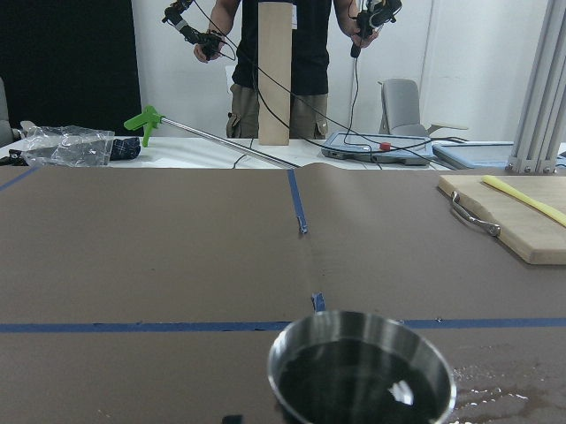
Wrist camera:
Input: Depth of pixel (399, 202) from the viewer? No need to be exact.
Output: ~55 centimetres
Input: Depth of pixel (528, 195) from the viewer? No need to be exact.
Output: ~53 centimetres
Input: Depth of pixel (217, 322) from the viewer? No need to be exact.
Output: ~31 centimetres
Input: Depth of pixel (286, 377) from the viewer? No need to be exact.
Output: ~13 centimetres
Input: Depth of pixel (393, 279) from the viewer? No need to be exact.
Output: ~37 centimetres
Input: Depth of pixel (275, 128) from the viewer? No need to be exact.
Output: ~123 centimetres
